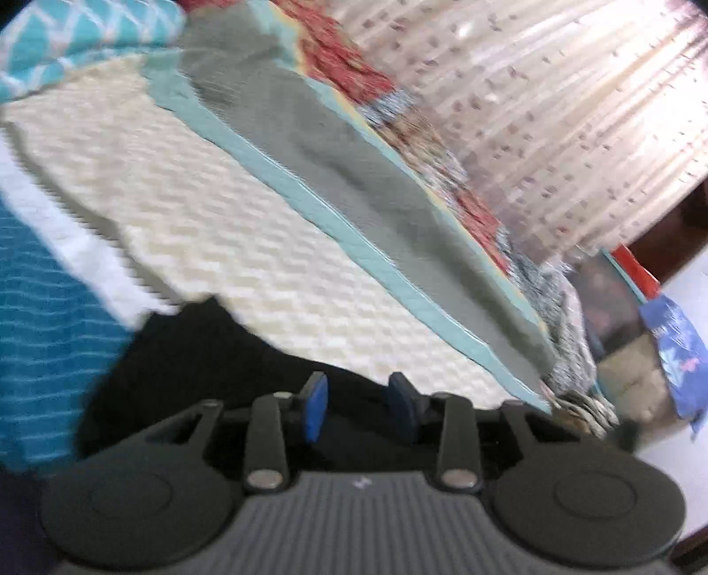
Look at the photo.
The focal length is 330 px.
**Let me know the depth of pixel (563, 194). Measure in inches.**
Estimated at 49.6 inches.

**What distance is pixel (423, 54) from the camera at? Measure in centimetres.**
94.5 centimetres from the camera.

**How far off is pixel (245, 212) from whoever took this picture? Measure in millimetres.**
379 millimetres, roughly.

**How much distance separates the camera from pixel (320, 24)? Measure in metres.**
The camera is 0.707 metres from pixel (320, 24).

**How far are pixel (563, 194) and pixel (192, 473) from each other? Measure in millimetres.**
I get 1636 millimetres.

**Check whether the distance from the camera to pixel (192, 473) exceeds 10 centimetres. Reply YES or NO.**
NO

